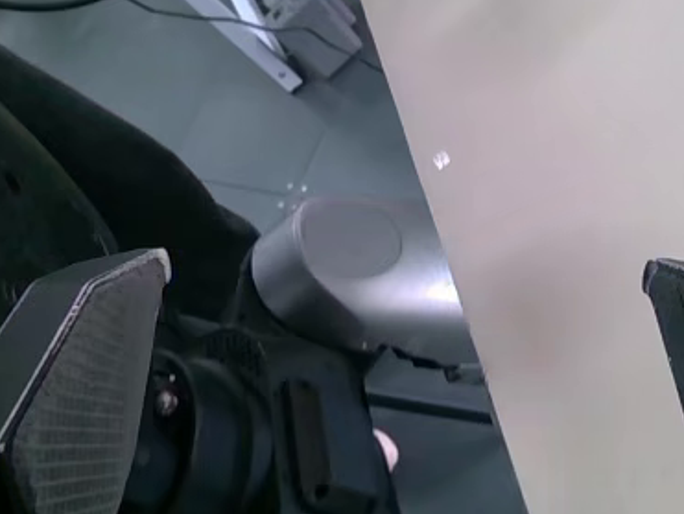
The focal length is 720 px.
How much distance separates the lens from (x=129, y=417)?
9.0 cm

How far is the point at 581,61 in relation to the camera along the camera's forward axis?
191mm

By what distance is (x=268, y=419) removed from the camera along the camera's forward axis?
296mm

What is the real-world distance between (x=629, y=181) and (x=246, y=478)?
0.579 ft

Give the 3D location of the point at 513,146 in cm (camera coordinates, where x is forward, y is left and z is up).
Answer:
(19.5, -4.7, 3.1)

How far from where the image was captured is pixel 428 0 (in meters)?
0.243

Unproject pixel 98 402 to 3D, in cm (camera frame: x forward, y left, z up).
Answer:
(8.0, 2.7, -1.6)

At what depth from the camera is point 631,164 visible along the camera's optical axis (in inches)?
6.63

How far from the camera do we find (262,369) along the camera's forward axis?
12.63 inches

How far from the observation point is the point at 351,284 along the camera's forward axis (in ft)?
1.249

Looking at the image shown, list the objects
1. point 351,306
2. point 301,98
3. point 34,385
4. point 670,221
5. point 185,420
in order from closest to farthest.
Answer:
point 34,385, point 670,221, point 185,420, point 351,306, point 301,98

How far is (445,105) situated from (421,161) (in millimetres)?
19

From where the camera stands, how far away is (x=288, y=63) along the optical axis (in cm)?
149.7

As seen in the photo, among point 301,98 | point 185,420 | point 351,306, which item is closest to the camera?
point 185,420

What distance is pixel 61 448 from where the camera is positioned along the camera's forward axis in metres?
0.070

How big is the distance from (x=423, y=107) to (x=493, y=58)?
26mm

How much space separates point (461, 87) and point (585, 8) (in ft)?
0.136

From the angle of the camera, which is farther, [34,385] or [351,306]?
[351,306]

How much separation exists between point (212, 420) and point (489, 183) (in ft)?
0.445

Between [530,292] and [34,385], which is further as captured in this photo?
[530,292]

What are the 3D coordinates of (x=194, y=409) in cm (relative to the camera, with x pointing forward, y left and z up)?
(25.7, 5.3, -5.4)

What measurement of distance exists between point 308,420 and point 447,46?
17.0 cm

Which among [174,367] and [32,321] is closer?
[32,321]
